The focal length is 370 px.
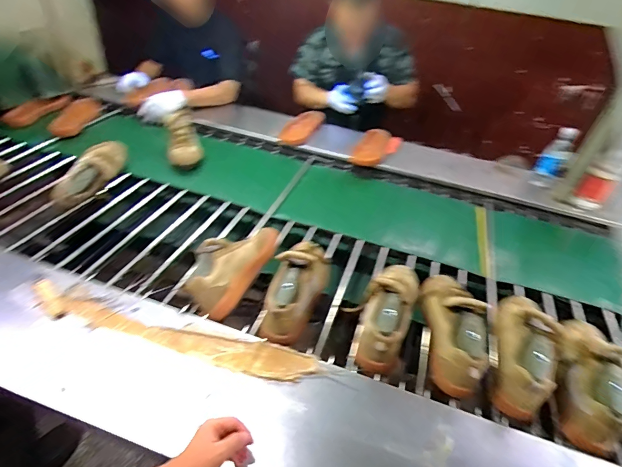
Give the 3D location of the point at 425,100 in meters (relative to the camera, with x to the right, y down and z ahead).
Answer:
(0.660, -0.767, 2.154)

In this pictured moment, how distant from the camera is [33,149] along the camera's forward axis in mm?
1363

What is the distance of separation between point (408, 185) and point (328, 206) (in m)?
0.304

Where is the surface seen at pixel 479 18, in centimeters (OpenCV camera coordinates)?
(85.5, -109.2, 189.2)

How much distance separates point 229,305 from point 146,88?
1.267 meters

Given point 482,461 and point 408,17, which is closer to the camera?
point 482,461

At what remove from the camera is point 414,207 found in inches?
53.07

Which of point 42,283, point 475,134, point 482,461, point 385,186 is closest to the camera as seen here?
point 482,461

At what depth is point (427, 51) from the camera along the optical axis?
6.519ft

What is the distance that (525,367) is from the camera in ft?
2.236

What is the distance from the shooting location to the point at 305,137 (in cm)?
145.3

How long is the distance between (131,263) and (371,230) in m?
0.804

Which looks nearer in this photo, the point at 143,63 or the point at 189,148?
the point at 189,148

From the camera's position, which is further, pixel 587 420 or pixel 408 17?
pixel 408 17

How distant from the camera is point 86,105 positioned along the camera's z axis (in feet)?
5.576

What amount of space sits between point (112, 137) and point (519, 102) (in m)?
2.099

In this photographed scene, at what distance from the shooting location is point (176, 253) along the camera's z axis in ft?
3.110

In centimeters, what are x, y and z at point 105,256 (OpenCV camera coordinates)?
(-54.3, 6.1, 98.2)

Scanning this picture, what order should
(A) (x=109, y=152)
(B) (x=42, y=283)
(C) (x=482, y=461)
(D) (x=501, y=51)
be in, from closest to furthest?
(C) (x=482, y=461) < (B) (x=42, y=283) < (A) (x=109, y=152) < (D) (x=501, y=51)

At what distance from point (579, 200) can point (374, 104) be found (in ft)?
2.689

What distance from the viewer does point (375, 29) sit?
1322mm

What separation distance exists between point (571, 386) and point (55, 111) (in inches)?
77.98

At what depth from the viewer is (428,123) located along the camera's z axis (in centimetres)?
223.7
